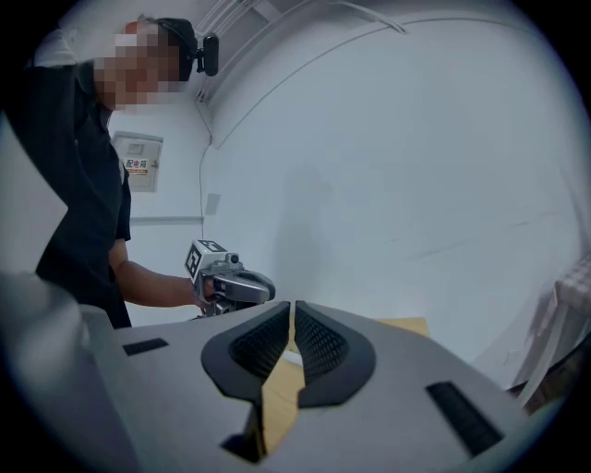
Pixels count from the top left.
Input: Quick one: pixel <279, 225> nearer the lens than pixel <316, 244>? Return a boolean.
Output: false
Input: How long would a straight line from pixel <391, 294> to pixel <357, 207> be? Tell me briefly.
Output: Around 13.7 inches.
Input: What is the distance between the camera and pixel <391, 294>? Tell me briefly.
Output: 17.1 inches, roughly.
